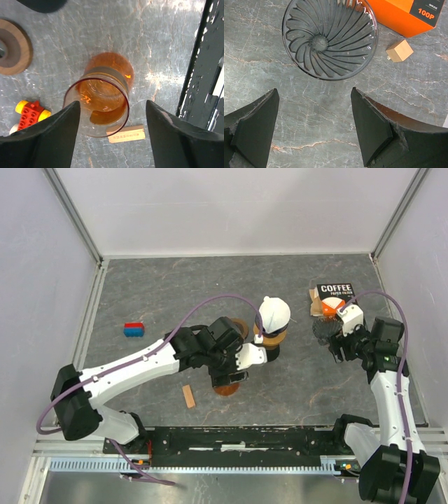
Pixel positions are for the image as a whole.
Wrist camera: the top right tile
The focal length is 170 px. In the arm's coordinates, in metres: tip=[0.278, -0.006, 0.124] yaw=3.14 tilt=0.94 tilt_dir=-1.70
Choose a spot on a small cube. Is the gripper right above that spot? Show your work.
Small cube: pixel (399, 50)
Spot straight below the gripper: (302, 87)
Gap right in the image ≈ 0.149 m
Gap up in the image ≈ 0.057 m
Image right, in the arm's axes = (cos(yaw), sin(yaw)) = (cos(3.14), sin(3.14)) = (-1.000, 0.002)
Image up, in the arm's axes = (-sin(yaw), cos(yaw)) = (-0.002, -1.000)
Move = gap right * image right + gap up * image up = 0.149 * (-1.000, 0.002) + 0.057 * (-0.002, -1.000) = (-0.149, -0.057) m
Target = tip + move = (0.278, -0.006) + (-0.149, -0.057) = (0.129, -0.063) m
Length of the move = sqrt((-0.149)^2 + (-0.057)^2) = 0.160 m
Lined up (within 0.02 m)? 0.160 >= 0.02, so no
